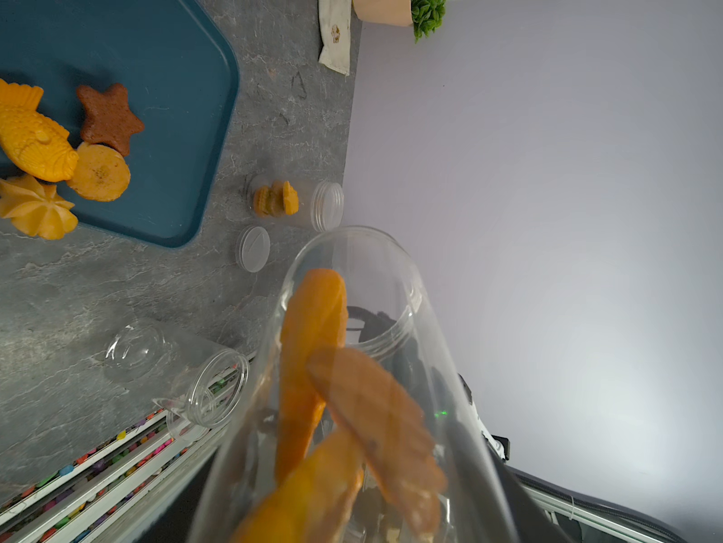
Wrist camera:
Input: Distance of point x=673, y=254 relative to point x=556, y=369? (Unit: centimeters) Return JSON.
Output: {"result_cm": 30.1}
Input: Distance from camera: which is greater, point x=31, y=512 or point x=692, y=483? Return JSON.
Output: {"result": "point x=692, y=483"}
Input: farther from camera: point x=74, y=183 or point x=673, y=254? Return JSON.
Output: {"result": "point x=673, y=254"}
Input: distance camera point x=648, y=157
(Unit: centimeters) Return JSON.
Output: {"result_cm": 60.8}
Input: Distance of point x=648, y=157 relative to point x=74, y=183? (Unit: centimeters) Return JSON.
Output: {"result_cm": 86.1}
Input: whats closer to the camera point x=174, y=36 or point x=556, y=369
Return JSON.
Output: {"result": "point x=174, y=36"}
Input: What is the true 3D distance from point x=31, y=512 to point x=174, y=36? (Unit: centimeters) Return JSON.
Output: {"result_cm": 40.6}
